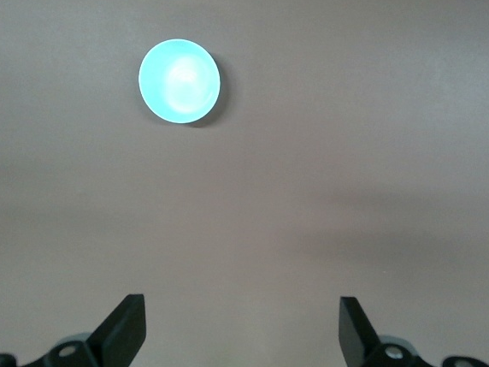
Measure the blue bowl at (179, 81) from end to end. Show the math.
Real span ≈ 12.2 cm
Edges: (179, 39), (179, 123)
Span in the image = 123 - 39 = 84 px
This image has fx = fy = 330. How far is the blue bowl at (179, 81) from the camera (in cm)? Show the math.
Depth = focal length · real span / span in the image = 330 · 12.2 / 84 = 47.9 cm
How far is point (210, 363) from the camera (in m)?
0.63
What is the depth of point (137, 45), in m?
0.52
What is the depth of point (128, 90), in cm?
52.8
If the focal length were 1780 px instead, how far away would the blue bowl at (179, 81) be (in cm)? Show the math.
Depth = focal length · real span / span in the image = 1780 · 12.2 / 84 = 258.5 cm
